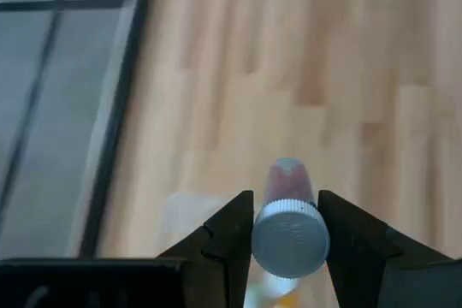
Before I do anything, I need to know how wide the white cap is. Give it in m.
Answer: 0.024
